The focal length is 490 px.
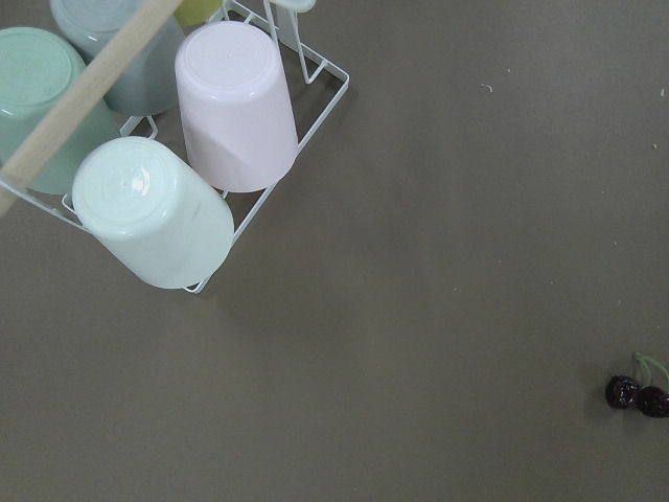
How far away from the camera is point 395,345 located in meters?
0.40

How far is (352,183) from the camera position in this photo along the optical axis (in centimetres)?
41.6

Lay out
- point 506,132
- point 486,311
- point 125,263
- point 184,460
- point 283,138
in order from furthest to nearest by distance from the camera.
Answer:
point 506,132, point 486,311, point 184,460, point 283,138, point 125,263

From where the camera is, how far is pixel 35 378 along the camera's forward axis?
37.4cm

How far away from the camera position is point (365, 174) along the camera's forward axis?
1.371ft

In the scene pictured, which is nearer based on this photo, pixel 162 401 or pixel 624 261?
pixel 162 401

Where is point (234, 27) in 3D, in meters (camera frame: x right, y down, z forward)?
(-0.055, -0.123, 0.264)

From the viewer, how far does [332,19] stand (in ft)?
1.44

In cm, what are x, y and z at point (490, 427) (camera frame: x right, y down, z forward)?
(12.5, 13.9, 39.0)

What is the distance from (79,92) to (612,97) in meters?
0.44

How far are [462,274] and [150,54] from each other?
0.928 ft

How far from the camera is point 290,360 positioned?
15.30 inches

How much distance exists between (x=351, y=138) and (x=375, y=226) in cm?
8.0

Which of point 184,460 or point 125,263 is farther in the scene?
point 184,460

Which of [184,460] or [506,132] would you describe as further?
[506,132]

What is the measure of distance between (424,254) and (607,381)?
184 millimetres

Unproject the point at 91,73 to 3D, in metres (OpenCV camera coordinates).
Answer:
(-0.121, -0.089, 0.240)

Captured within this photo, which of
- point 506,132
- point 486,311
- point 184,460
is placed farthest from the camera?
point 506,132

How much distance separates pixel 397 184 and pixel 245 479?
267 mm

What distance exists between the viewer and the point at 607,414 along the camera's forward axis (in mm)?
398

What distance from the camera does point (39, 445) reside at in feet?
1.20

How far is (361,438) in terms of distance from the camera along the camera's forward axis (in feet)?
1.25

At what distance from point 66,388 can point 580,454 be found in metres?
0.41
